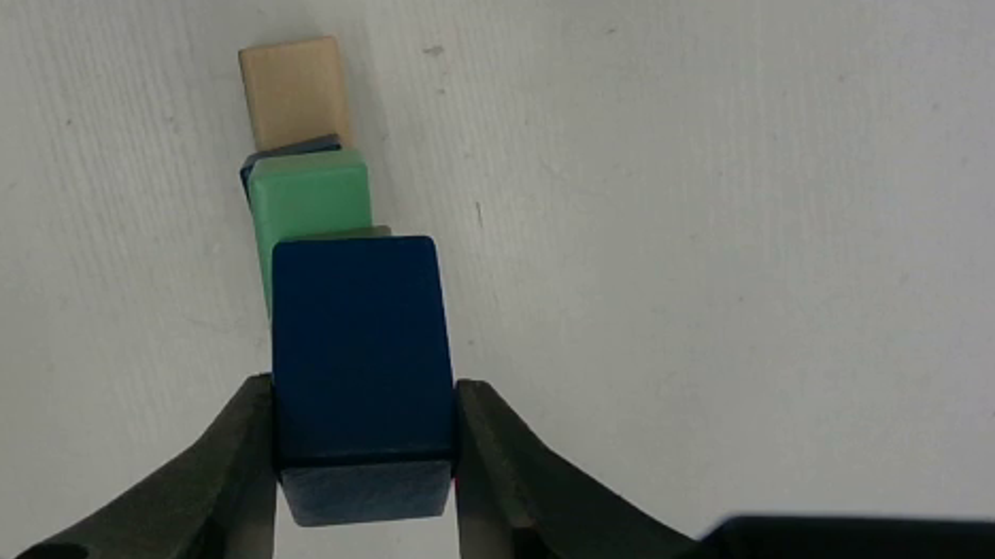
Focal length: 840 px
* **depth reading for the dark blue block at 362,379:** 13.7 centimeters
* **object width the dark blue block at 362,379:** 2.9 centimeters
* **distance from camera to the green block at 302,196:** 20.8 centimeters
